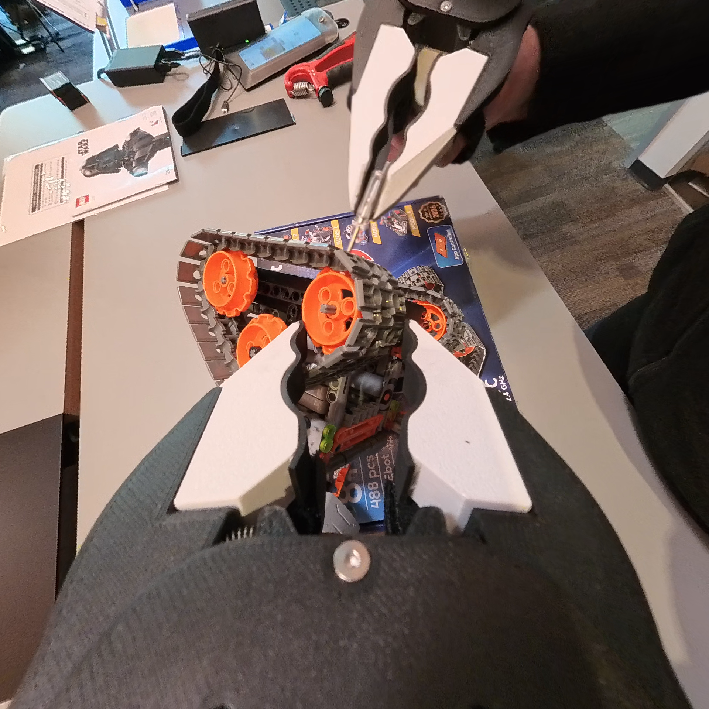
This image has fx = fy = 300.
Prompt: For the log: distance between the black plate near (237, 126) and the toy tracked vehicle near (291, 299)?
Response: 52.1 cm

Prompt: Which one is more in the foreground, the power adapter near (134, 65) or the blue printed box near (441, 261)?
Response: the blue printed box

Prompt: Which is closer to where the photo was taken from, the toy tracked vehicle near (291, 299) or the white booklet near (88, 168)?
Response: the toy tracked vehicle

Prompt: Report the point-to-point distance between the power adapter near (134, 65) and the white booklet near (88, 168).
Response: 23.1 cm

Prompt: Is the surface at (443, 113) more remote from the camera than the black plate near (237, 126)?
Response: no

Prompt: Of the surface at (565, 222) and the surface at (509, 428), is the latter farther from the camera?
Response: no

